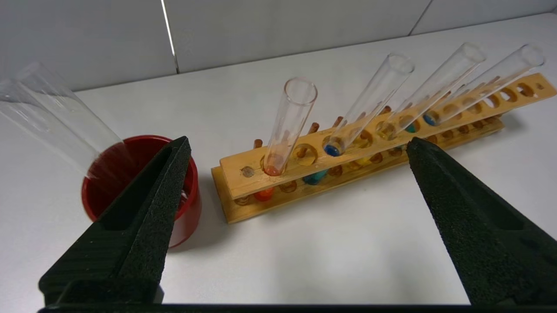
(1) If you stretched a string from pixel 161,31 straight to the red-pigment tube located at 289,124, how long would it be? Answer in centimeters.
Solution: 23.7
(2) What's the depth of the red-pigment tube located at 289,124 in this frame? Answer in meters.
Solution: 0.170
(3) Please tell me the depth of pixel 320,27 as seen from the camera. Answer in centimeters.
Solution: 40.4
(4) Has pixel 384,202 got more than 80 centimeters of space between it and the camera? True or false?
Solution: False
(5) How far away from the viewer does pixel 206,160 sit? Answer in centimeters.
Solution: 32.5
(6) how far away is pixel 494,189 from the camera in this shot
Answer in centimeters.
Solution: 36.0
